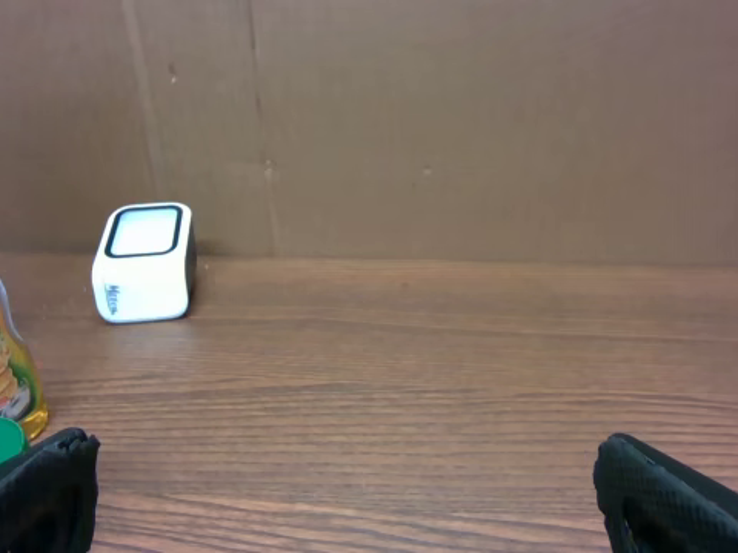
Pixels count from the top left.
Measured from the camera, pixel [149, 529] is 28.6 cm away.
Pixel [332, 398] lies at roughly 39.2 cm from the camera.
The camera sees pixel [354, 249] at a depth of 64.3 cm.
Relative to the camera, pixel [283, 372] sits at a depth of 42.3 cm.
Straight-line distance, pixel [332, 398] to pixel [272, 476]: 8.5 cm.
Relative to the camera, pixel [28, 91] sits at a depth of 59.0 cm.
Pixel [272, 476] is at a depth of 32.2 cm.
